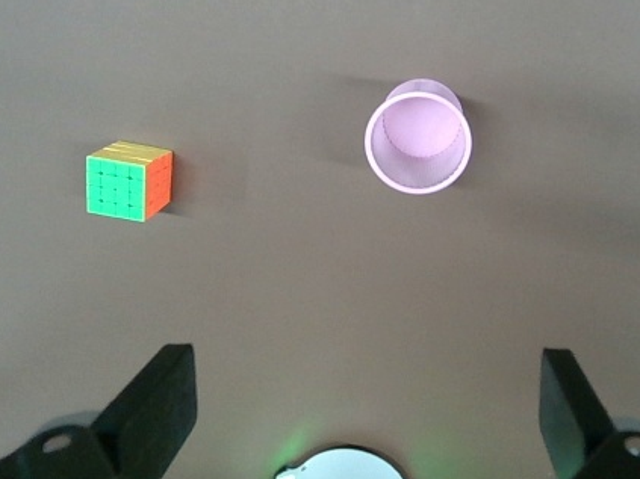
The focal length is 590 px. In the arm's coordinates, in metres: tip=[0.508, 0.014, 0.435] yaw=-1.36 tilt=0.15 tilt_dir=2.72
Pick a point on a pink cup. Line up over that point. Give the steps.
Pink cup: at (418, 138)
Going straight down, the gripper lands at: (433, 135)
Error right in the image: about -0.016 m
Error up in the image: about -0.003 m
Image right, in the arm's axes = (cos(yaw), sin(yaw)) = (cos(-1.36), sin(-1.36)) = (0.209, -0.978)
Image up, in the arm's axes = (-sin(yaw), cos(yaw)) = (0.978, 0.209)
Move = error right * image right + error up * image up = -0.016 * (0.209, -0.978) + (-0.003) * (0.978, 0.209) = (-0.006, 0.015) m
Target = tip + move = (0.508, 0.014) + (-0.006, 0.015) = (0.502, 0.029) m
Distance to move = sqrt((-0.006)^2 + 0.015^2) = 0.016 m
Lined up before moving (within 0.02 m)? 0.016 < 0.02, so yes
